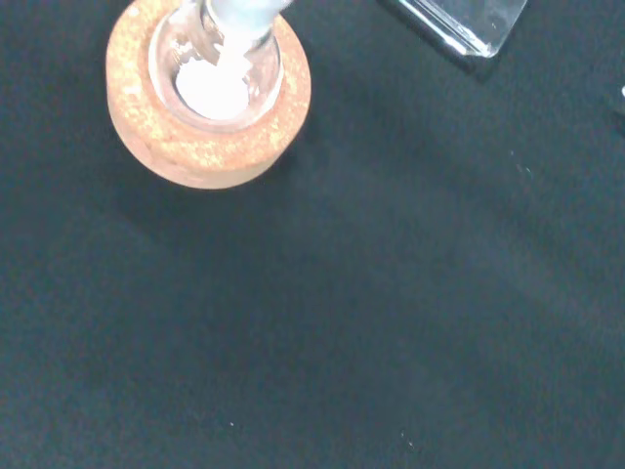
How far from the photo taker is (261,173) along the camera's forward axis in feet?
0.85

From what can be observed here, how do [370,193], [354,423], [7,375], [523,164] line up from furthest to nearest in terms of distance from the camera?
[523,164] → [370,193] → [354,423] → [7,375]

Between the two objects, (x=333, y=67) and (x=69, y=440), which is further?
(x=333, y=67)

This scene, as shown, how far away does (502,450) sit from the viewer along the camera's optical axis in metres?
0.28

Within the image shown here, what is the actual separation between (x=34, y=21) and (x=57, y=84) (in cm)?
2.7

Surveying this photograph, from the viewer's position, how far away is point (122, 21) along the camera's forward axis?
0.23 m

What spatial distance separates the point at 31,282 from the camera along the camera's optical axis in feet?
0.73

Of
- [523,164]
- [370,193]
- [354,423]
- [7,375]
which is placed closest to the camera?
[7,375]

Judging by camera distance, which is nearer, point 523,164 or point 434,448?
point 434,448

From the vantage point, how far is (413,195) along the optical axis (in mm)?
284

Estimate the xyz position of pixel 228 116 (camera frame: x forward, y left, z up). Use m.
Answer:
(0.230, 0.034, 0.046)

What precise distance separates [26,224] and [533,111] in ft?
0.81

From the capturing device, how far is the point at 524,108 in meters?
0.32

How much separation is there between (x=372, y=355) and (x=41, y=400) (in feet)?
0.43

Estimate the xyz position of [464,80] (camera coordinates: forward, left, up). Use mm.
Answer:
(305, -76, 79)

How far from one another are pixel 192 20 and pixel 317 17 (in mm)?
91

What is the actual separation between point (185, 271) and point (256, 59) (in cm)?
8.9

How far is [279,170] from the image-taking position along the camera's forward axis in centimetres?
26.4

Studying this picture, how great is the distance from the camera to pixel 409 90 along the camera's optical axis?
0.29m

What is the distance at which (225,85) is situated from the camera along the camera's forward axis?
0.734 feet

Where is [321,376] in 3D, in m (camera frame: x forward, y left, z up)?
(0.253, -0.003, -0.060)

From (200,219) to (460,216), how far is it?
12.5cm

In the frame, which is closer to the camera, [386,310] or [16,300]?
[16,300]
